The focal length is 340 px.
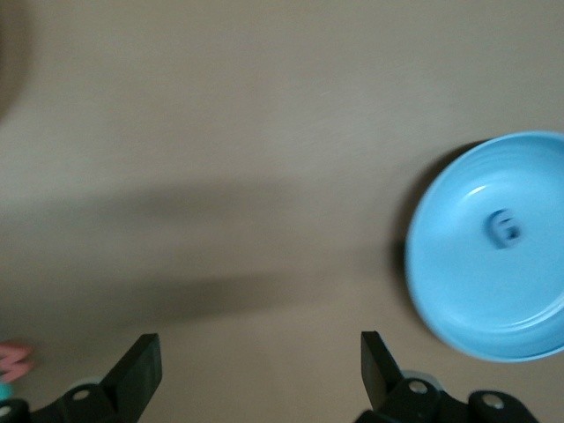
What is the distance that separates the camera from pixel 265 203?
0.295 m

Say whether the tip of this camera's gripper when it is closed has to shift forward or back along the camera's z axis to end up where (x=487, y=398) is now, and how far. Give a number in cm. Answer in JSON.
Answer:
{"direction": "back", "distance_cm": 6.8}

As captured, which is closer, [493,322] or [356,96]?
[356,96]

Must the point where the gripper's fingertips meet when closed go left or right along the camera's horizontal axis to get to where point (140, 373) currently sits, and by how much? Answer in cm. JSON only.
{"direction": "left", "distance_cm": 4.3}

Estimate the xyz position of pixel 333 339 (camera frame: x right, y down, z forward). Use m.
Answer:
(0.046, 0.117, 0.314)

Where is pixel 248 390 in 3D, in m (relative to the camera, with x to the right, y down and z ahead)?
(-0.033, 0.166, 0.317)

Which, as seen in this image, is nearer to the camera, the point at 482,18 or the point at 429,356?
the point at 482,18

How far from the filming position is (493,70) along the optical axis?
0.290 m

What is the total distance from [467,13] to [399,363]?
1.032ft

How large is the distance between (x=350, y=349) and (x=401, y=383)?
22.2 centimetres

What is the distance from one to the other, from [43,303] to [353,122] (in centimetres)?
31.4

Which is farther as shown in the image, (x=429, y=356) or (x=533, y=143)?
(x=429, y=356)

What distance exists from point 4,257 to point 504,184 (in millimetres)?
441

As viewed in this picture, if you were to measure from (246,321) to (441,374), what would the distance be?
0.633ft

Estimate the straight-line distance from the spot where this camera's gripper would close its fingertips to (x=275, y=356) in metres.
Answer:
0.166

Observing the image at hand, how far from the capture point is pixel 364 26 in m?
0.280

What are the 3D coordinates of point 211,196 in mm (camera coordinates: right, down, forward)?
(-63, -14, 293)

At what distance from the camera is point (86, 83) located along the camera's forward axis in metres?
0.277

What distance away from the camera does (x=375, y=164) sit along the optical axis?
295 millimetres

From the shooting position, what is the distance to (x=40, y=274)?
29.5 cm

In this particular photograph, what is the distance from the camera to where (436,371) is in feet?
1.057

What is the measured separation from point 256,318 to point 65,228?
0.183m

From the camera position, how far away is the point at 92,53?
0.898 feet

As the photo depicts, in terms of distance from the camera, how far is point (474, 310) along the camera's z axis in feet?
1.021

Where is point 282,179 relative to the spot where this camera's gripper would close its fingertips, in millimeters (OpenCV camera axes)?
(9, -89, 130)
